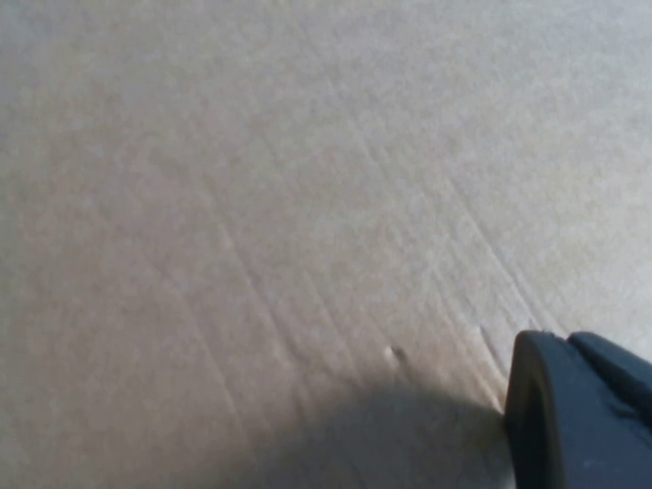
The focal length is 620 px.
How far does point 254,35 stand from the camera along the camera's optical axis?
0.178 m

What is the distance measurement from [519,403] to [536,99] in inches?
4.68

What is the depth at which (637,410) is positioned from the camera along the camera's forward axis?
0.294 feet

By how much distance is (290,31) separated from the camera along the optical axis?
183 millimetres

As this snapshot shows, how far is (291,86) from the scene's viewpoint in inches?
6.78

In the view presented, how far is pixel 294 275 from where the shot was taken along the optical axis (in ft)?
0.471

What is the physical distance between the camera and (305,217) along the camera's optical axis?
0.499ft

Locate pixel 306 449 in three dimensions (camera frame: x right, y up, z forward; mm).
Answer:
(-5, -40, 125)

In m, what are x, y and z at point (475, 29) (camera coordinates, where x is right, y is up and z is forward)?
(0.049, 0.074, 0.207)

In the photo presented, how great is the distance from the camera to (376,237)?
0.155 m

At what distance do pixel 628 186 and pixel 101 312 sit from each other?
15.4 cm

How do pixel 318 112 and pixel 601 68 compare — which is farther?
pixel 601 68

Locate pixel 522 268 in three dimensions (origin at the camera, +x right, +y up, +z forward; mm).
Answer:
(51, -5, 163)

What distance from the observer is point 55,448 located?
0.114 meters

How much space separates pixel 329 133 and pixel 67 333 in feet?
0.273

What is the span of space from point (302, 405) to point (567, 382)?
0.180 feet

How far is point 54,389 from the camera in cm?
11.8

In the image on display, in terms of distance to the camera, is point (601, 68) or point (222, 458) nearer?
point (222, 458)

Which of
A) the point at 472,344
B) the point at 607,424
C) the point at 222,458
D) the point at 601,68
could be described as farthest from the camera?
the point at 601,68

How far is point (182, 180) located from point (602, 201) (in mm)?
121

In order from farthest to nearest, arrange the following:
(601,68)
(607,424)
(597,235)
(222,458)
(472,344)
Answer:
(601,68) > (597,235) > (472,344) > (222,458) > (607,424)

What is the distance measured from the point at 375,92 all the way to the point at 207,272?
0.077 metres

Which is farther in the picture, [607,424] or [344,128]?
[344,128]
